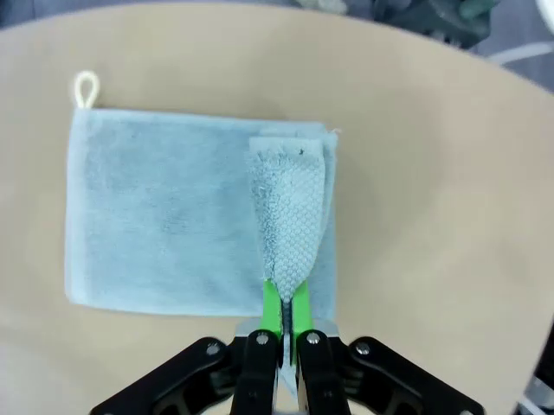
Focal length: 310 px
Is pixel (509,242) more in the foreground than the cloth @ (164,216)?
No.

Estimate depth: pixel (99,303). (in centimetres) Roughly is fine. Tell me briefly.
The range from the camera to pixel (99,303) is 25 centimetres.

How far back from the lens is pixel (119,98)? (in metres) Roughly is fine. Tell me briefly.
Seen from the camera, pixel (119,98) lies at a depth of 0.22 metres.

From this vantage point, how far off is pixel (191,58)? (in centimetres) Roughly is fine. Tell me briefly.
The camera is separated from pixel (191,58) by 22 centimetres.

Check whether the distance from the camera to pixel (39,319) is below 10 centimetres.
No.

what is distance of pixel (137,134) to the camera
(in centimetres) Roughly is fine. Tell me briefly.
From where the picture was taken, pixel (137,134) is about 23 centimetres away.

